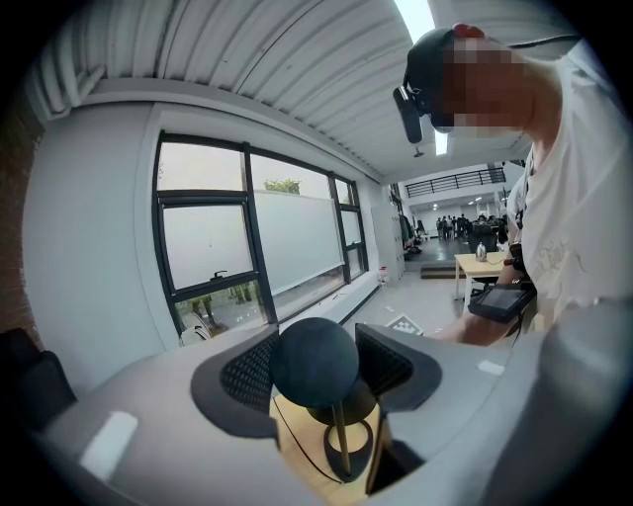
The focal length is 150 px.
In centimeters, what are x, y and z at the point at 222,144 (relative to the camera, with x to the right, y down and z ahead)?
(-101.9, -117.7, 125.9)

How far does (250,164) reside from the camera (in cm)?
146.7

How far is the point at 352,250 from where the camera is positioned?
10.339 feet

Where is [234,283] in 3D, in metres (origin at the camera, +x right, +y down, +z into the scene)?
(-0.780, 0.298, 1.329)

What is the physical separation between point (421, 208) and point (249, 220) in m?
5.959

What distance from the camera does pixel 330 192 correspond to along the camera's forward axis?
2701mm

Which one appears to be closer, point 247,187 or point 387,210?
point 247,187

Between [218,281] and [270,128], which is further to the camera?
[270,128]

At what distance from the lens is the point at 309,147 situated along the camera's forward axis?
183.7cm

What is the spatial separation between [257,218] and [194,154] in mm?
963

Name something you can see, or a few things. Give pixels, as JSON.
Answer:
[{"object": "thin stem", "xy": [341, 446]}]

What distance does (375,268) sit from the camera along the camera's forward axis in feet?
10.747

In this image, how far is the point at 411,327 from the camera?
0.267m

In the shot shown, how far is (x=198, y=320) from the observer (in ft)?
3.572

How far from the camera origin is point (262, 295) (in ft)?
5.035

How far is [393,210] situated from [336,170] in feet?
5.019

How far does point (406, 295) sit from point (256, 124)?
3.467 metres

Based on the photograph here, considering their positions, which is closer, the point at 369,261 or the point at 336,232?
the point at 336,232
